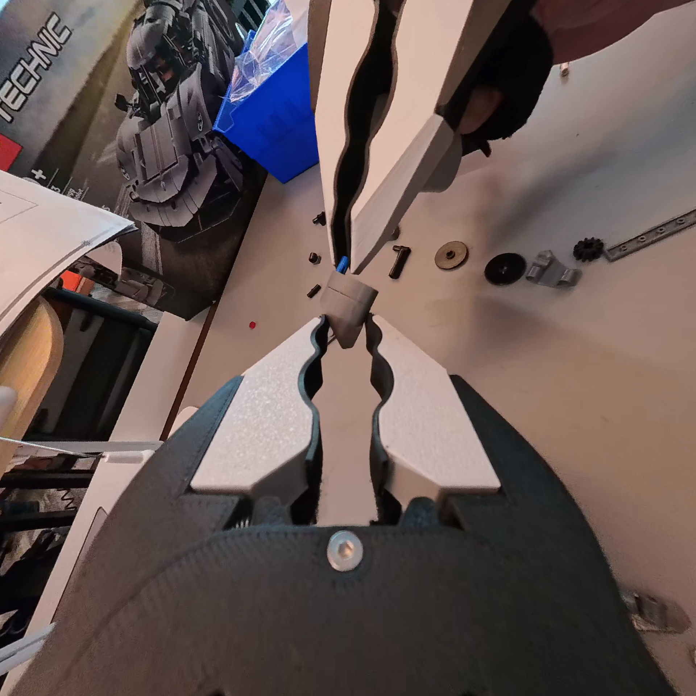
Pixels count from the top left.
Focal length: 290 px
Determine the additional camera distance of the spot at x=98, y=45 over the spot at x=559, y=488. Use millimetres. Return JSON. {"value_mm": 236}
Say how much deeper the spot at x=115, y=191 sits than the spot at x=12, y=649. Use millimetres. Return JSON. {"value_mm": 112}
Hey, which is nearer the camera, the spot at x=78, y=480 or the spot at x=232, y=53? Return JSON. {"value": "spot at x=232, y=53"}
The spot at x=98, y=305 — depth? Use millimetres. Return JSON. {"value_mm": 1022}
